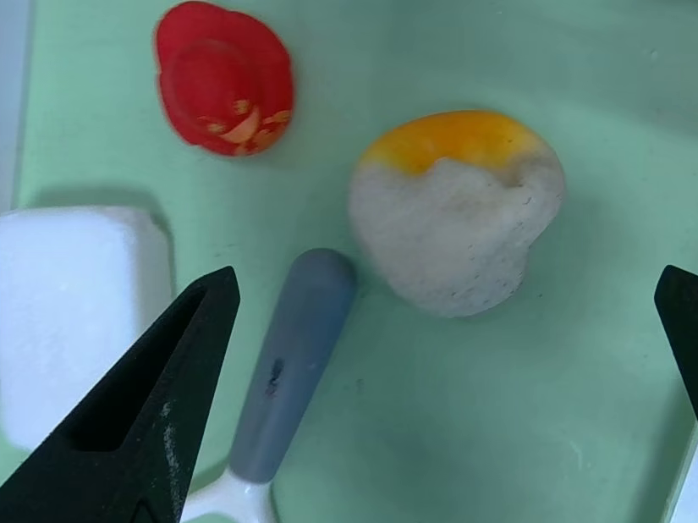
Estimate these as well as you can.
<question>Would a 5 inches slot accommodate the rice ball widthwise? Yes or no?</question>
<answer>Yes</answer>
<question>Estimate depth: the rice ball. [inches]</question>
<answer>5.8</answer>
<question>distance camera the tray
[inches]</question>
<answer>7.3</answer>
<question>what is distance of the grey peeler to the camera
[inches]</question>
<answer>7.3</answer>
